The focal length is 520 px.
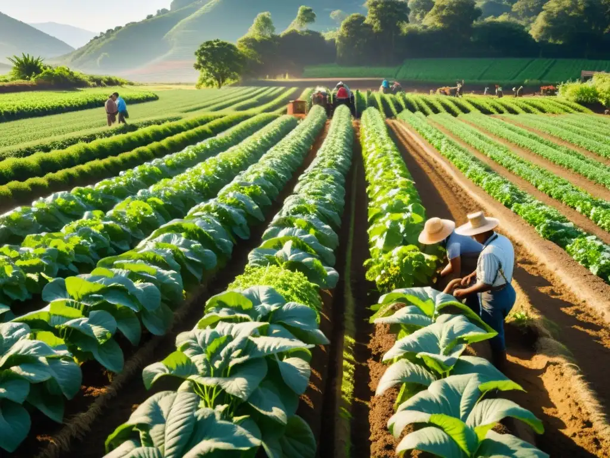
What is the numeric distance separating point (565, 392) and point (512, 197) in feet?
26.6

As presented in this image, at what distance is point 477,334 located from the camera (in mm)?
4039

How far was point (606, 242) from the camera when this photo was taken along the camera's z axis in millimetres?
10492

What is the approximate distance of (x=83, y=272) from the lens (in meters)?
7.41

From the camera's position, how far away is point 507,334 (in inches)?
262

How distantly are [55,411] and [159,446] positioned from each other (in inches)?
68.6

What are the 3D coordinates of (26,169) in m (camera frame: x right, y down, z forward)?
(-8.17, -1.74, 15.12)

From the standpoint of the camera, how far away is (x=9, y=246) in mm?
7383

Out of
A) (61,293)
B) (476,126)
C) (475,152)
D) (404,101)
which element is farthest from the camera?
(404,101)

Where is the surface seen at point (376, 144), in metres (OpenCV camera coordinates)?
(2.37, -2.80, 17.02)

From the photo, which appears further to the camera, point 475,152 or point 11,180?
point 475,152

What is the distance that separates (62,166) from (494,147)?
631 inches

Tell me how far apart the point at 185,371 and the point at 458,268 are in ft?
11.9

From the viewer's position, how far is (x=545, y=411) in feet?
16.4

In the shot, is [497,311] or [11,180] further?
[11,180]

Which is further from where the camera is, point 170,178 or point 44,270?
point 170,178

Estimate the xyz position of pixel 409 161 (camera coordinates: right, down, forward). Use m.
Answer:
(3.82, -2.47, 18.83)

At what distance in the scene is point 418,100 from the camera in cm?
4253

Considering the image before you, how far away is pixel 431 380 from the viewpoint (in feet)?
12.9

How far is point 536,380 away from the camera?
18.2 feet

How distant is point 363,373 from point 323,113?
1090 inches

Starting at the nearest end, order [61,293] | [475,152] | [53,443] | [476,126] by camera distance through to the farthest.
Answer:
[53,443]
[61,293]
[475,152]
[476,126]

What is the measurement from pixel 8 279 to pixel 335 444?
4.25m
